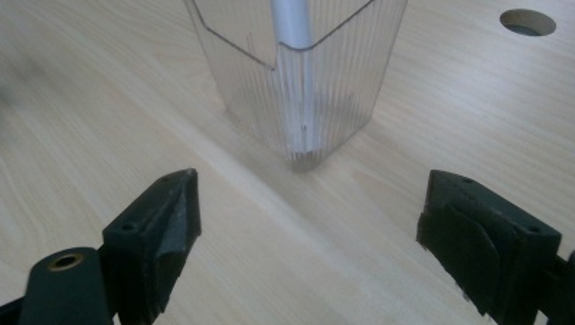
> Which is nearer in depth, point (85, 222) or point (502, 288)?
Point (502, 288).
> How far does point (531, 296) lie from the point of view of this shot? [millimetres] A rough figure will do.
67 millimetres.
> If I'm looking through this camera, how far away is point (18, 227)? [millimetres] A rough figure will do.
215 millimetres.
